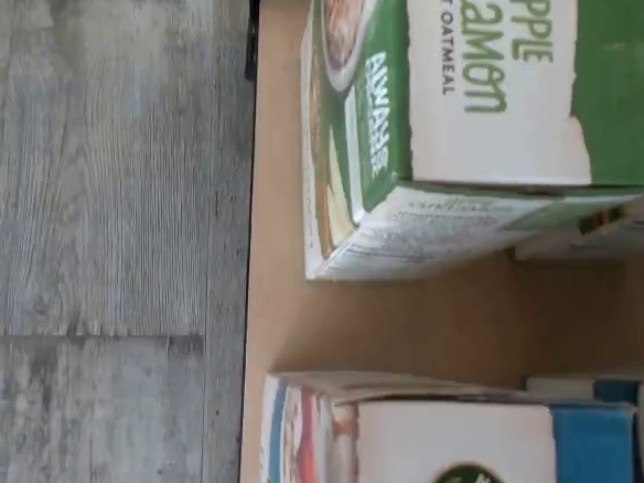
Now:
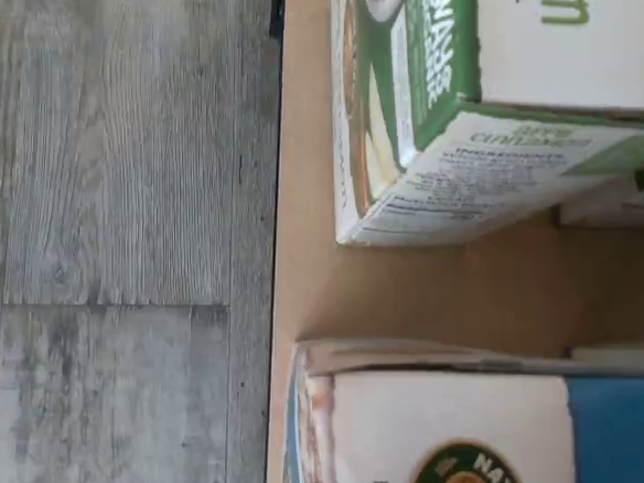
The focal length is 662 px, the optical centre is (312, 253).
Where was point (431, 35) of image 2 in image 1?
[373, 118]
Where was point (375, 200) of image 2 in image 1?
[336, 246]
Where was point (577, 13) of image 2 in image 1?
[496, 103]
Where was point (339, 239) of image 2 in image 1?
[308, 275]
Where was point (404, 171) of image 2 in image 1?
[357, 226]
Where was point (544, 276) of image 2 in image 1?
[500, 309]
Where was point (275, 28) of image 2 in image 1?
[249, 72]
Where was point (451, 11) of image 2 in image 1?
[388, 101]
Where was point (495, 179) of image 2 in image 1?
[438, 233]
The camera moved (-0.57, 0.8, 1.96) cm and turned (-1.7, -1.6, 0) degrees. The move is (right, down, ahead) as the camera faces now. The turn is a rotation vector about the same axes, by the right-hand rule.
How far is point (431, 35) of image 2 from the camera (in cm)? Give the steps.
Same point in image 1: (373, 118)
Lens distortion: small
Without the rotation = (373, 118) rotated by (1.7, 1.6, 0) degrees = (392, 97)
Shift in y = 97 - 35 = 62 px
Pixels from centre = 97 - 253 = -156 px
Depth = (focal length * move down - pixels from centre * move ahead) / shift = (662 * 0.8 - (-156) * 1.96) / 62 = (529.6 - (-305.76)) / 62 = 835.36 / 62 = 13.5 cm
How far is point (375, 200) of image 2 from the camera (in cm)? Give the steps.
Same point in image 1: (336, 246)
Lens distortion: small
Without the rotation = (336, 246) rotated by (1.7, 1.6, 0) degrees = (355, 226)
Shift in y = 226 - 200 = 26 px
Pixels from centre = 226 - 253 = -27 px
Depth = (focal length * move down - pixels from centre * move ahead) / shift = (662 * 0.8 - (-27) * 1.96) / 26 = (529.6 - (-52.92)) / 26 = 582.52 / 26 = 22.4 cm
